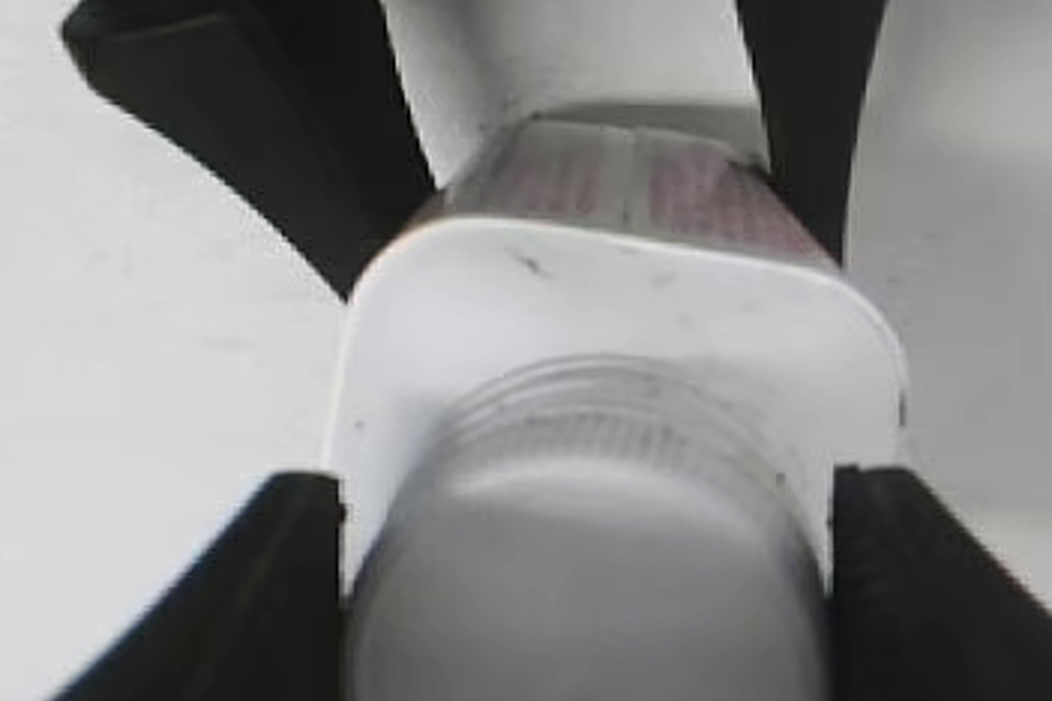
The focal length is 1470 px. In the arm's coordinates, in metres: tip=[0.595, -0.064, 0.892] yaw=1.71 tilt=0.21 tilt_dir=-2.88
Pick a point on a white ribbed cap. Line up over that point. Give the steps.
White ribbed cap: at (576, 636)
Going straight down, the gripper lands at: (592, 583)
Offset right in the picture ≈ -0.001 m
Offset up in the picture ≈ -0.001 m
Picture right, in the arm's axes = (cos(yaw), sin(yaw)) = (cos(1.71), sin(1.71)) = (-0.139, 0.990)
Picture up, in the arm's axes = (-sin(yaw), cos(yaw)) = (-0.990, -0.139)
Move = offset right × picture right + offset up × picture up = -0.001 × (-0.139, 0.990) + (-0.001) × (-0.990, -0.139) = (0.001, -0.001) m
Goal = tip + move = (0.595, -0.064) + (0.001, -0.001) = (0.596, -0.065) m
Distance to move = √(0.001² + (-0.001)²) = 0.001 m
Lined up before moving (within 0.02 m)? 0.001 < 0.02, so yes
